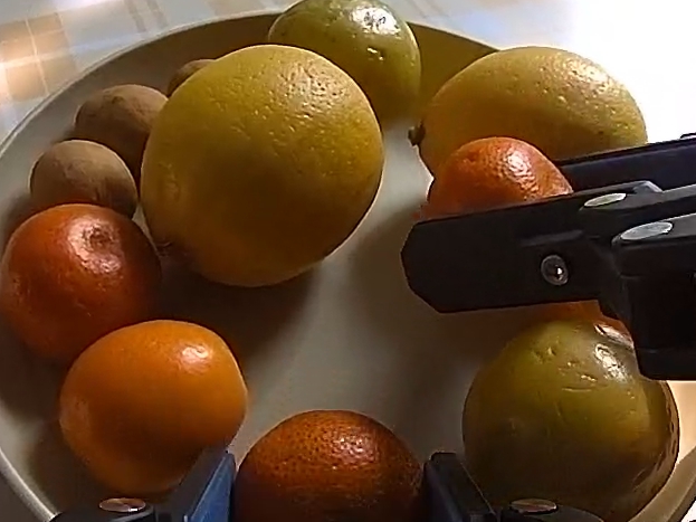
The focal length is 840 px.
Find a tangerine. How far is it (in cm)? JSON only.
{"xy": [156, 395], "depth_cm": 16.0}
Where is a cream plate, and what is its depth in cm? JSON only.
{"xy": [342, 334], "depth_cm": 21.2}
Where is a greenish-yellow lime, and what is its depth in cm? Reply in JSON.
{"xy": [565, 420], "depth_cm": 14.0}
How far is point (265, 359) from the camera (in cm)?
20.5
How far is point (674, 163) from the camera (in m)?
0.167
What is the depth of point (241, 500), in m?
0.135
